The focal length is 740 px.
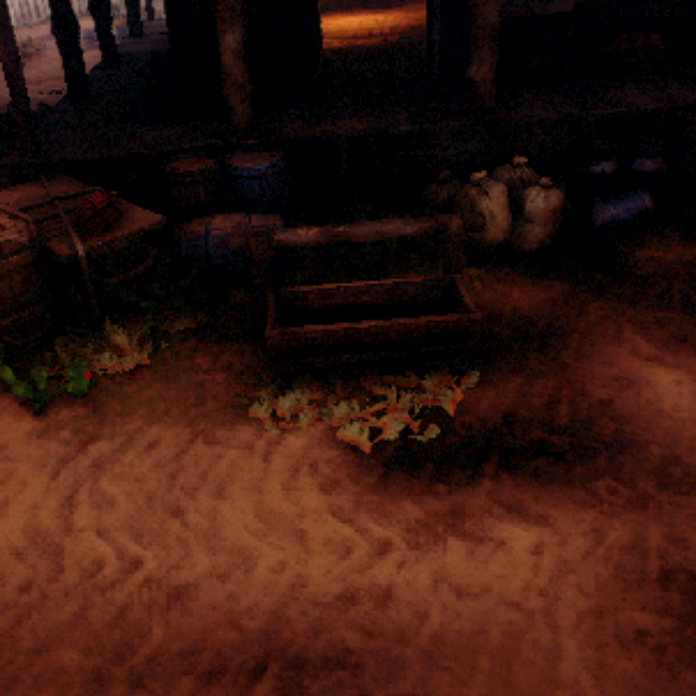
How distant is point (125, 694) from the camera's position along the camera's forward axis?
3386mm

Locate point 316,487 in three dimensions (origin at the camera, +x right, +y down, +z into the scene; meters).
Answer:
(-0.21, 0.87, 4.55)

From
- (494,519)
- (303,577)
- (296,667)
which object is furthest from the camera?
(494,519)

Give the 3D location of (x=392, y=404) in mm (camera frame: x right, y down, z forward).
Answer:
(288, 394, 5140)

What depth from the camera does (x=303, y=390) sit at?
209 inches

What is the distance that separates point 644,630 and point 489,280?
3759 millimetres

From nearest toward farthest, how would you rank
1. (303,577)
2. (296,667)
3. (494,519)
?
(296,667), (303,577), (494,519)

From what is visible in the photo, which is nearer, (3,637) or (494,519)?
(3,637)

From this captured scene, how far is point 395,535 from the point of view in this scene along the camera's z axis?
4.16 metres

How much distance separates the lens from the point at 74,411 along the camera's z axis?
532cm

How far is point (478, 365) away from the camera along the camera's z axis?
5.66m

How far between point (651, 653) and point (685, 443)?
1.66m

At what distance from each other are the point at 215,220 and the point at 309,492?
3.17 metres

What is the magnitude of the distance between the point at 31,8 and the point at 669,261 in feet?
79.8

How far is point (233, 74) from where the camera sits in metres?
7.16

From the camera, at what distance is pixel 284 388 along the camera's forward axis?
18.0 feet

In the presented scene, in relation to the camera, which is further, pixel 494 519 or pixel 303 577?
pixel 494 519

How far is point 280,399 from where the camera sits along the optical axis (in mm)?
5177

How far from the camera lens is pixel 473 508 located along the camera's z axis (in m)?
4.36

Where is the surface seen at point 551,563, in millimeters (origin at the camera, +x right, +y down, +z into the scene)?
(1065, 1149, 4017)

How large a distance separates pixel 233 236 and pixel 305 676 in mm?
3373

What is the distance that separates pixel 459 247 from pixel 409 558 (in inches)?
104
